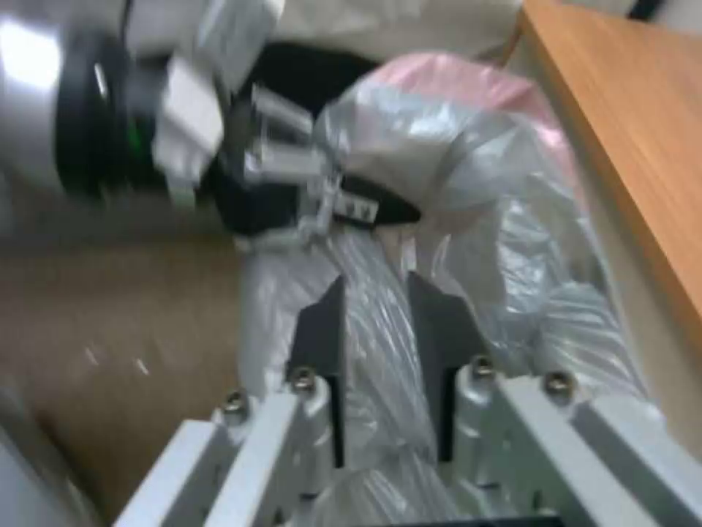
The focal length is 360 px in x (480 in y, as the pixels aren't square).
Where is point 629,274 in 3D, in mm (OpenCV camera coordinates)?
(232, 9, 296)

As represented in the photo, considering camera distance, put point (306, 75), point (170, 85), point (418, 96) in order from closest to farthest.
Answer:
1. point (170, 85)
2. point (418, 96)
3. point (306, 75)

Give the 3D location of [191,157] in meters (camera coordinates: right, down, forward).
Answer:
(-0.076, -0.037, 0.169)

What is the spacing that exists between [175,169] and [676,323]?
1.136ft

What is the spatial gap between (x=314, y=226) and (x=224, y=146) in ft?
0.188

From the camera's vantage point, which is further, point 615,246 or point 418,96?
point 615,246

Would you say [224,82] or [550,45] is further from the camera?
[550,45]

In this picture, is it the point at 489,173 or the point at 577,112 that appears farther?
the point at 577,112

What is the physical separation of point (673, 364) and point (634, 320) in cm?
3.4

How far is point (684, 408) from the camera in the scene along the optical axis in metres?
0.262

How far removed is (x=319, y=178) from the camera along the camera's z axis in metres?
0.191

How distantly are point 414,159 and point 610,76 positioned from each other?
0.284m

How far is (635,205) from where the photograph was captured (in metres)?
0.272

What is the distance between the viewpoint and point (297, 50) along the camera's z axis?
1.398 feet

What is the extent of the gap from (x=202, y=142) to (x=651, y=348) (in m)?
0.343

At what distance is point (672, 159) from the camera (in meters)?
0.311

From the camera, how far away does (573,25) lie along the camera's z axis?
383mm

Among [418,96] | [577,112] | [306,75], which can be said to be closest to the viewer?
[418,96]

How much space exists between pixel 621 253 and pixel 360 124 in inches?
9.97

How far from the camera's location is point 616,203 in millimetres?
288

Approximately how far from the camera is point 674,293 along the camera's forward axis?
251mm

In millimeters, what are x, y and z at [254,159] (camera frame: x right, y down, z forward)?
(-47, -37, 170)

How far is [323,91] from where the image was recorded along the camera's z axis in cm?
49.0
